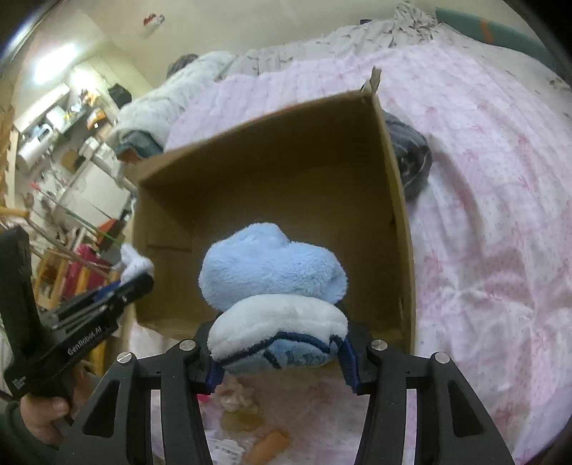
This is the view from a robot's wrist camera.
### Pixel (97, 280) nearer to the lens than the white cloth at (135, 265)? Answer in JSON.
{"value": false}

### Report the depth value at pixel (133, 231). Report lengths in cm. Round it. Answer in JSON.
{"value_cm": 22}

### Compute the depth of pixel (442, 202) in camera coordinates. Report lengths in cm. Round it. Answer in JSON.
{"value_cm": 21}

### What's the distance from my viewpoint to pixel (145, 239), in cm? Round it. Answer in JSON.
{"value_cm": 24}

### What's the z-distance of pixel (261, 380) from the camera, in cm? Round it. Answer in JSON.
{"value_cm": 20}

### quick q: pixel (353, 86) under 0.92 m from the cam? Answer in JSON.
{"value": true}

